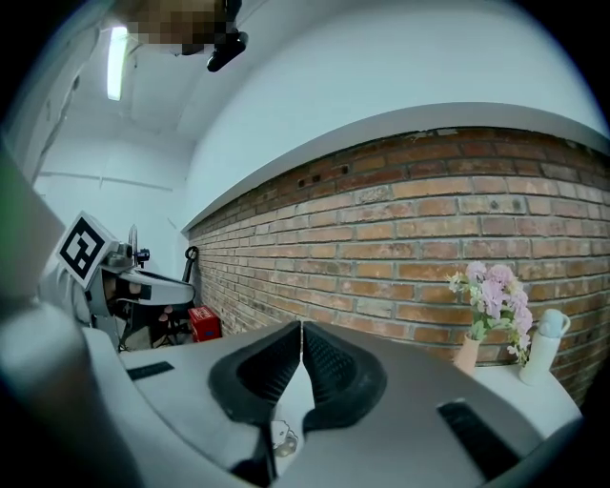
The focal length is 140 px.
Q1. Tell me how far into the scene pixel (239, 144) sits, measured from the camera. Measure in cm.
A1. About 68.3cm.

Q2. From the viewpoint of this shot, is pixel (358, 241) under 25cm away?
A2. No.

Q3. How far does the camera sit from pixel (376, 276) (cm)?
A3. About 39.1cm from the camera.

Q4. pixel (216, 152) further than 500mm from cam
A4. Yes.

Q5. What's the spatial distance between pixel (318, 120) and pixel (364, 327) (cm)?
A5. About 66.7cm apart.

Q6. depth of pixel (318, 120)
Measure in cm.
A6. About 36.9cm.

